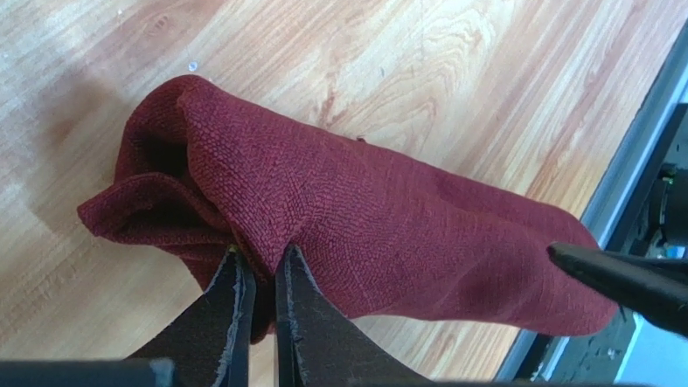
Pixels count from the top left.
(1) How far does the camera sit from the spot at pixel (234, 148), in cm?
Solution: roughly 13.0 cm
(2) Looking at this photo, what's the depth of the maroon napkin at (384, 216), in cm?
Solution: roughly 16.4 cm
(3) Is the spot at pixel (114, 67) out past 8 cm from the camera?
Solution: yes
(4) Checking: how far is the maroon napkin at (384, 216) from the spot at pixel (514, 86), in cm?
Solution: roughly 18.2 cm
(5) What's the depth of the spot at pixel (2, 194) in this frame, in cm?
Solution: roughly 13.0 cm
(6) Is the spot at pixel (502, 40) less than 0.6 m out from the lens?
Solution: yes
